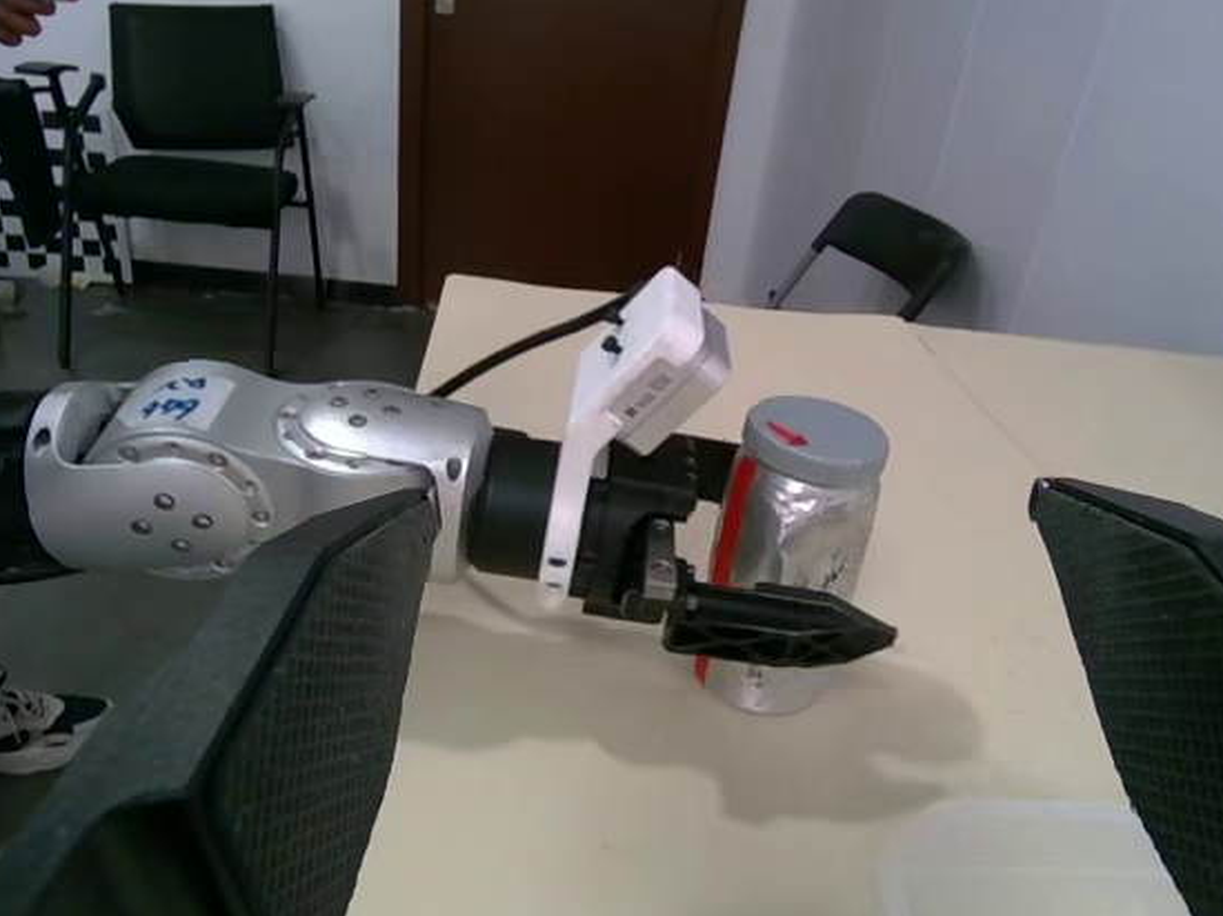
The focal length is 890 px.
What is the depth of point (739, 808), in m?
0.28
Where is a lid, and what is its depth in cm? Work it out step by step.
Position in the image: (817, 441)
Edges: (747, 417), (886, 464)
Apparent size = sqrt((886 - 747)^2 + (464 - 417)^2) = 147 px
Real size ≈ 4.8 cm
Distance = focal length * real size / apparent size = 890 * 4.8 / 147 = 29.1 cm
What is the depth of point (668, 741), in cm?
30.5
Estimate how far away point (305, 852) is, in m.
0.07
